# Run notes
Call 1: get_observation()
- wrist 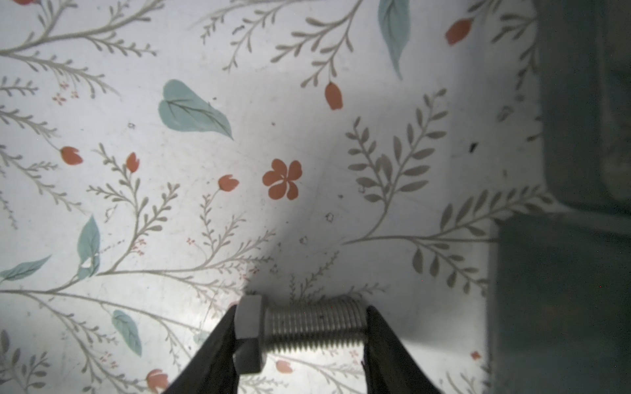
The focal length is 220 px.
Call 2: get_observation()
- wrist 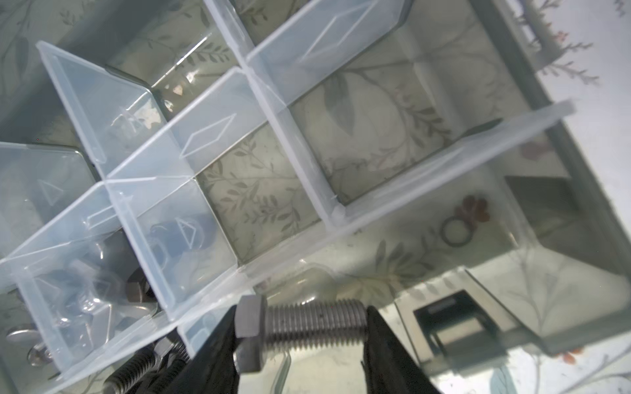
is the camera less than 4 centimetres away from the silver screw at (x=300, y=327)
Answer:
No
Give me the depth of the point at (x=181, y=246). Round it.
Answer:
~11 centimetres
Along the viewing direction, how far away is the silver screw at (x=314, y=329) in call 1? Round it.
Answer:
~8 centimetres
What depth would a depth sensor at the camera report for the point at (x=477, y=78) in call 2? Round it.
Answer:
~11 centimetres
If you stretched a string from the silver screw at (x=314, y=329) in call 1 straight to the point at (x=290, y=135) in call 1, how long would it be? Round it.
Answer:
~7 centimetres
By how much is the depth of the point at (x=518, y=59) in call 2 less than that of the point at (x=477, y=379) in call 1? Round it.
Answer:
3 centimetres
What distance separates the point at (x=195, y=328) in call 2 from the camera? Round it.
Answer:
~9 centimetres
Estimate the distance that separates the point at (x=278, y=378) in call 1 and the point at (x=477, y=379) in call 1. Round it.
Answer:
~9 centimetres
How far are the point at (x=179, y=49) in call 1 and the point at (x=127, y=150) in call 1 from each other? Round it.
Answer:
~5 centimetres
